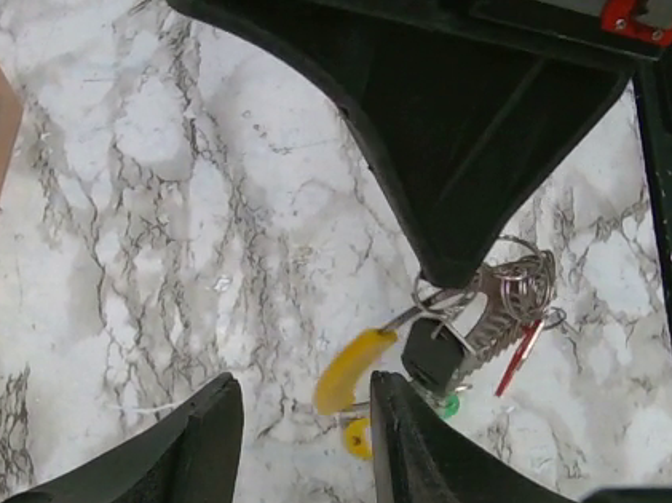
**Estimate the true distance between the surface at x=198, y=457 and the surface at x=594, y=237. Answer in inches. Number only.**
14.3

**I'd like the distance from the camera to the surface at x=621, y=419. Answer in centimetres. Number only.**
35.4

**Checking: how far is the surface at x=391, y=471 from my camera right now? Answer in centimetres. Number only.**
10.1

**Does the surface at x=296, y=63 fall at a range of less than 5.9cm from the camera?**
Nope

